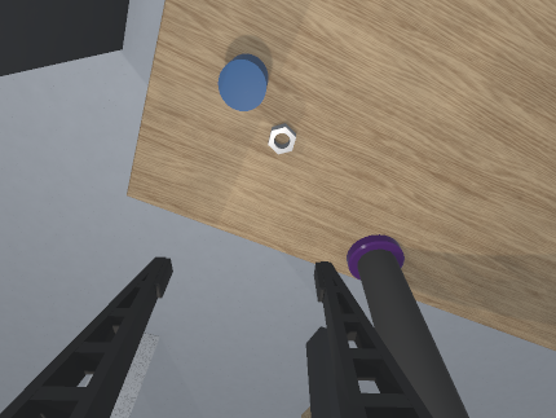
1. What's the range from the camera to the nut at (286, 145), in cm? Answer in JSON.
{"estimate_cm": 40.4}
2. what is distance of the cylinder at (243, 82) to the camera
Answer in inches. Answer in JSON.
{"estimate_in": 12.7}
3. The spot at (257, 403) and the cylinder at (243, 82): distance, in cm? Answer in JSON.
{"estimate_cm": 258.7}
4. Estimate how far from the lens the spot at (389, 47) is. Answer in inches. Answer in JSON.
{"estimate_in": 13.9}
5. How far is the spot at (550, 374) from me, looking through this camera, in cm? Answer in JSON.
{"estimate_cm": 204.7}
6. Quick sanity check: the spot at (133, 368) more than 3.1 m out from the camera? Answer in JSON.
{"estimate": false}
